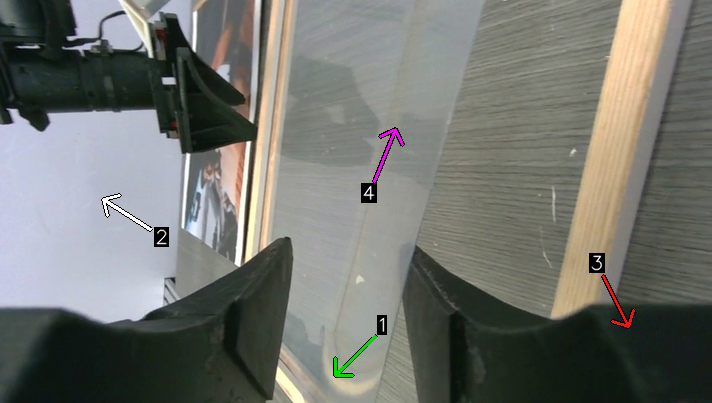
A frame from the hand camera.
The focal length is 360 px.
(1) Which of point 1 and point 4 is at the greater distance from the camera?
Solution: point 1
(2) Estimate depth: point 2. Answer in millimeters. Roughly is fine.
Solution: 731
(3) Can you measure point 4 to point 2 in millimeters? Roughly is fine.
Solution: 719
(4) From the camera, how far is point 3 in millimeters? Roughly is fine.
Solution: 33
